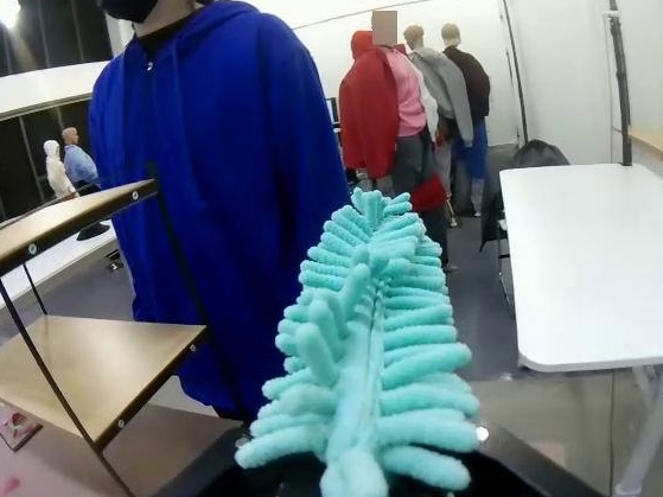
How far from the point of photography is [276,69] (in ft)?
1.863

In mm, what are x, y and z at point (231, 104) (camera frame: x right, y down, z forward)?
(-141, -203, 571)

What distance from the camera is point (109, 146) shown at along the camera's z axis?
68.0cm

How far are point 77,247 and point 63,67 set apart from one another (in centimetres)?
599.5

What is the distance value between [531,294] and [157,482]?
0.649 metres

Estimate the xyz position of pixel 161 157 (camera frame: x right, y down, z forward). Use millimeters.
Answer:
(-262, -141, 615)

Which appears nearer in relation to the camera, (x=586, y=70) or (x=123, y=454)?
(x=123, y=454)

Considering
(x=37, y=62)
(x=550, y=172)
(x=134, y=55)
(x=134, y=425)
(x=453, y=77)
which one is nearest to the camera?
(x=134, y=425)

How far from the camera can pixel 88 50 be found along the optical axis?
6.154 metres

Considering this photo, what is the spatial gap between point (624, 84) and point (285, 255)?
1404 mm

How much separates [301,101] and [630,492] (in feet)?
3.291

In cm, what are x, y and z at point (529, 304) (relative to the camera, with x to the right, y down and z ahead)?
(32.8, 9.2, 65.3)

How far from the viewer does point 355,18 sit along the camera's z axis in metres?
4.890

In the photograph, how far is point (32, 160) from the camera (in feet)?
20.886

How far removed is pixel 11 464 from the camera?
495 mm

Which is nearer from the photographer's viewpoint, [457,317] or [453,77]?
[457,317]

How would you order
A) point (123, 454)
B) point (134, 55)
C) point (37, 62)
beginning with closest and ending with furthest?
point (123, 454), point (134, 55), point (37, 62)

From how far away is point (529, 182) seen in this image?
1276mm

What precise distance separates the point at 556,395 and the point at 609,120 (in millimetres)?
2735

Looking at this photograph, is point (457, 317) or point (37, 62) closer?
point (457, 317)

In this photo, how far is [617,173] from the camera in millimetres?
1203

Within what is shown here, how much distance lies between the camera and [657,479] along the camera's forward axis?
914 mm

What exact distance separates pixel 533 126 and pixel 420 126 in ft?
5.438
